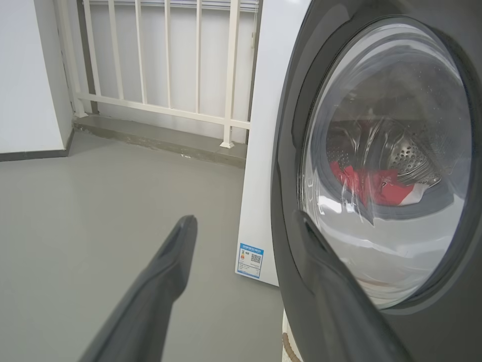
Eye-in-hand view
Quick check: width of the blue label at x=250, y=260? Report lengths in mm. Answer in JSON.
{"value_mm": 62}
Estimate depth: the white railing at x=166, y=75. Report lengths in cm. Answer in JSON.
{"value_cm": 118.2}
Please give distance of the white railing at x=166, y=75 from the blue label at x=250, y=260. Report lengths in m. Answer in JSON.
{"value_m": 0.982}
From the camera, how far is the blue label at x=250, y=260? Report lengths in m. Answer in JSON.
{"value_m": 0.614}
